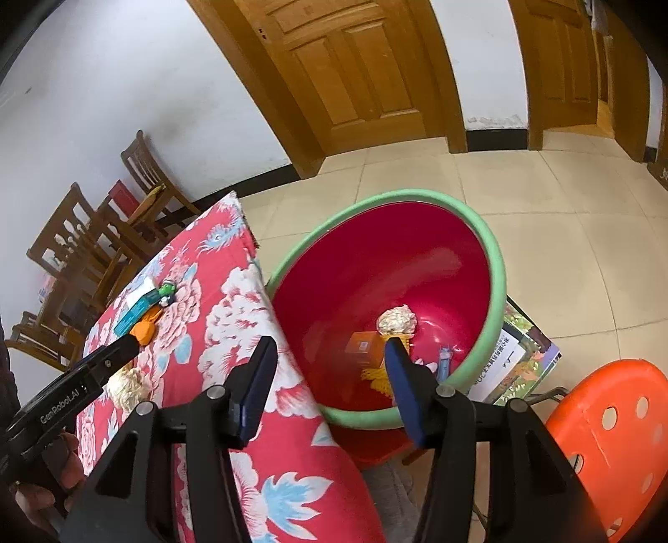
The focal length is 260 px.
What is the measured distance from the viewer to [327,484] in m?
0.12

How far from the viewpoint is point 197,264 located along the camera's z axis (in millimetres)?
338

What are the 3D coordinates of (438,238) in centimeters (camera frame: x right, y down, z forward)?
(12.5, -4.5, 28.3)

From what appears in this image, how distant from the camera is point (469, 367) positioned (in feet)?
0.49

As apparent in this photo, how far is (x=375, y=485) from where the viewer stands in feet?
0.67

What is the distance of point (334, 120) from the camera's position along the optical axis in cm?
133.3

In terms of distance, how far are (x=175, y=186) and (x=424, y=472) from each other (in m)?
2.33

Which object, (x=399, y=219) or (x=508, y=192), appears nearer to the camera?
(x=399, y=219)

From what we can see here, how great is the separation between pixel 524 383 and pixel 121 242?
160.0 cm

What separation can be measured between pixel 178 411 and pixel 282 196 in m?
1.55

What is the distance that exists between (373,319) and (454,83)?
110.1 cm

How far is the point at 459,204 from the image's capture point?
8.47 inches

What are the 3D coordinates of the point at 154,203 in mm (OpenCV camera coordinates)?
(-1255, -519, 1452)

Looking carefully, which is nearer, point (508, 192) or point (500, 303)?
point (500, 303)

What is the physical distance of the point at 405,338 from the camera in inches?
16.07

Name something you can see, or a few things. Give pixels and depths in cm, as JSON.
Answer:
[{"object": "basin", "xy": [495, 267], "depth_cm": 17.1}]

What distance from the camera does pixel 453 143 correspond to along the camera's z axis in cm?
107.3

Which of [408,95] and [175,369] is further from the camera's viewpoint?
[408,95]
